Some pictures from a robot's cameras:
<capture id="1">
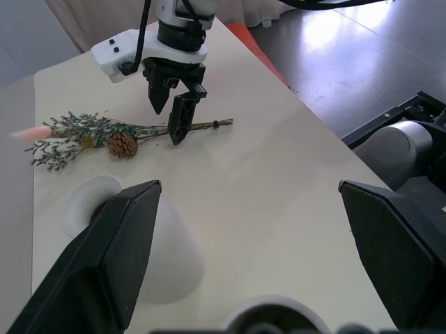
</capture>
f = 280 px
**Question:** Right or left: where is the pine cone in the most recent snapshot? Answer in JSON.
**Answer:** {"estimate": "left"}

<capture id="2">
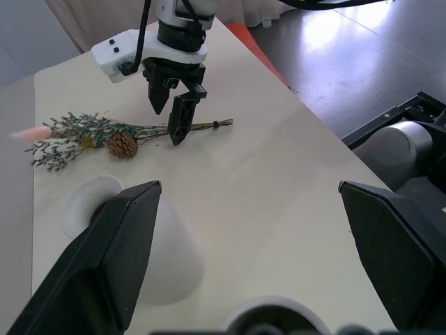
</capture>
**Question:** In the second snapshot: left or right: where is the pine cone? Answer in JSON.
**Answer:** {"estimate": "left"}

